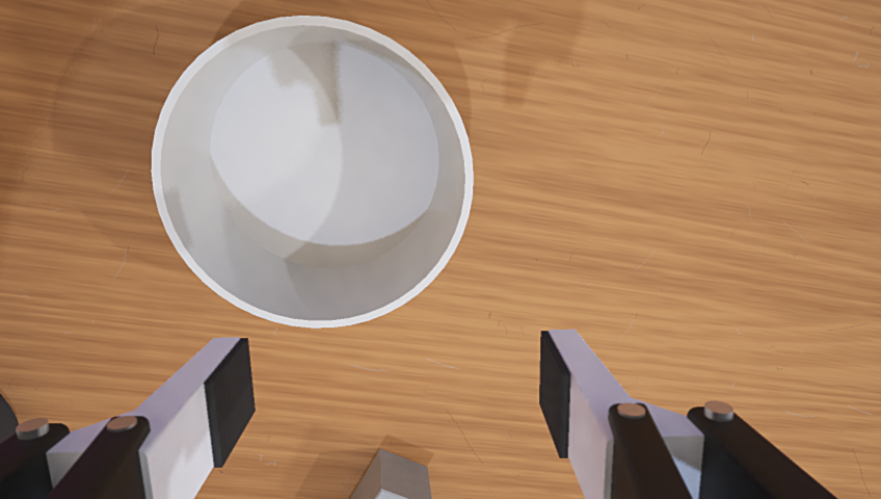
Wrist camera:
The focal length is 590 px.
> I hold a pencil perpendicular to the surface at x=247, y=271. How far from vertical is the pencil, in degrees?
85°
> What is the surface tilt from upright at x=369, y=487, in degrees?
0°
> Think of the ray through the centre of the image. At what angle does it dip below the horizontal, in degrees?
71°
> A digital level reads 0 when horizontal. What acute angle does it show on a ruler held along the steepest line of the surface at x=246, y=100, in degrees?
0°
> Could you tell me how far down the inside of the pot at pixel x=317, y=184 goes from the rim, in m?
0.05 metres
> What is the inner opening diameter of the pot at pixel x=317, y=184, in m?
0.12 metres
